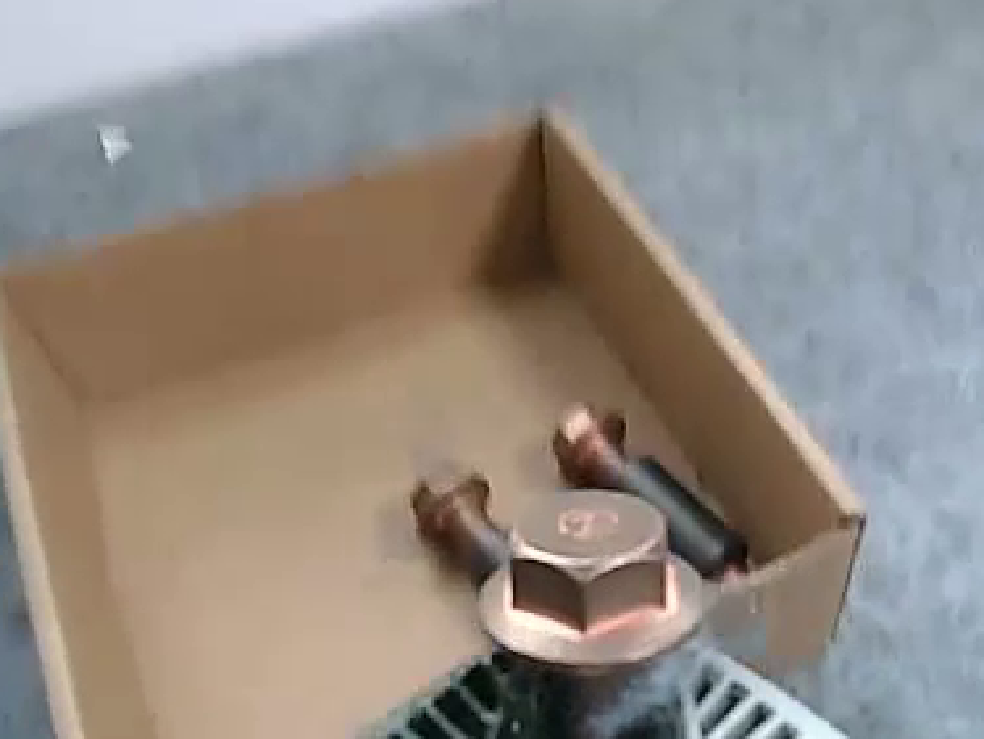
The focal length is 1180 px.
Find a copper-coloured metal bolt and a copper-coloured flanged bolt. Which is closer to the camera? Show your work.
Copper-coloured metal bolt: pixel (590, 603), depth ≈ 11.0 cm
Copper-coloured flanged bolt: pixel (448, 498), depth ≈ 28.1 cm
Compare the depths: 11.0 < 28.1
Closer to the camera: copper-coloured metal bolt
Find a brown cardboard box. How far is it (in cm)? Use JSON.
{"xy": [227, 387], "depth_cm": 32.7}
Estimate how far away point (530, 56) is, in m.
0.431
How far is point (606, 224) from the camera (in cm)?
30.6
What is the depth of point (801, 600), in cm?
24.9
